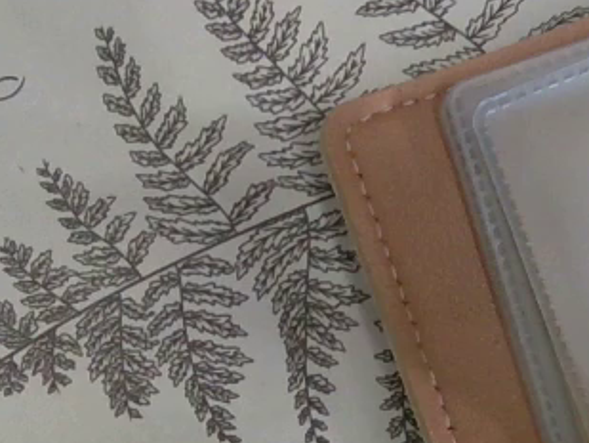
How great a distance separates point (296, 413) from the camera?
0.103 m

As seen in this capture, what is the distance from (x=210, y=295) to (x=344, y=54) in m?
0.039

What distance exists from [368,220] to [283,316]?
18 mm

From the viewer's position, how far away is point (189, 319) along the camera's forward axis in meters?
0.103

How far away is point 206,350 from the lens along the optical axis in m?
0.103

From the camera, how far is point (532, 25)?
4.24 inches

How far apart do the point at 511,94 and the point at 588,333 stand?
34 millimetres

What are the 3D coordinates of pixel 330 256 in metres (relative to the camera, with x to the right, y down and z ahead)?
(0.005, 0.005, 0.104)

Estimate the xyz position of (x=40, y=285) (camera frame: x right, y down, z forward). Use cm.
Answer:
(-3.6, 0.9, 10.3)

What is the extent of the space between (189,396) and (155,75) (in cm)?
4.5

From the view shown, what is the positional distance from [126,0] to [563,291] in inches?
2.89

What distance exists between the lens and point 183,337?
0.103 meters

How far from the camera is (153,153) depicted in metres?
0.105

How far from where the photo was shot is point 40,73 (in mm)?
105

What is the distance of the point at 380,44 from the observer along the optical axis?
0.107m

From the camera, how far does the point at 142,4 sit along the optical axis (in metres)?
0.106

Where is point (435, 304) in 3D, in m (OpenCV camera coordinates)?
(0.019, 0.011, 0.101)
